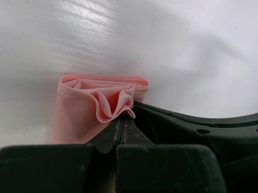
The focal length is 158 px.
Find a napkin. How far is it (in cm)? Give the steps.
Position in the image: (78, 116)
Opposite edges: (55, 108), (133, 112)
Size in pixels = sqrt((133 - 55)**2 + (112 - 108)**2) = 78 px
Actual size ~ 6.1 cm
Depth = focal length * actual size / size in pixels = 158 * 6.1 / 78 = 12.4 cm
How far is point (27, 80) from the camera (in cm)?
10.6
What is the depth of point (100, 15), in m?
0.110
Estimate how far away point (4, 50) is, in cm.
9.2
